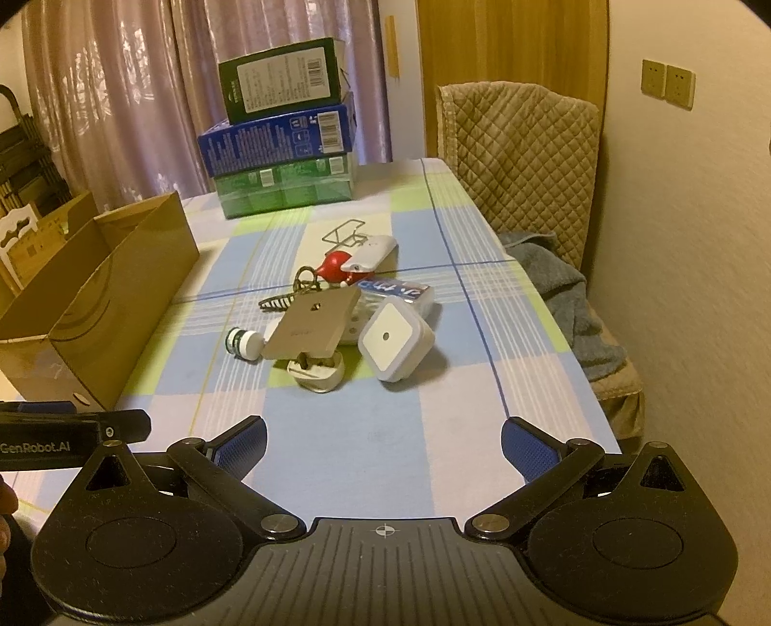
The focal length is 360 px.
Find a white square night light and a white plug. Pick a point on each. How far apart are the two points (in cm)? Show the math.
White square night light: at (392, 341), depth ≈ 32.3 cm
White plug: at (317, 372), depth ≈ 33.4 cm
Gap across the image ≈ 7.6 cm
Depth gap = 33.4 - 32.3 = 1.1 cm
Total distance = √(gap across the image² + depth gap²) = √(7.6² + 1.1²) = 7.7 cm
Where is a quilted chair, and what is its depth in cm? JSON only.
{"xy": [521, 158], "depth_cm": 74.0}
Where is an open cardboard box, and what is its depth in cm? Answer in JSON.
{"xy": [96, 308], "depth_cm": 31.4}
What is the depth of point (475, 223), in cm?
55.1
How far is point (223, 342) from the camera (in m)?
0.405
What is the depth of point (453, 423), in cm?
30.2
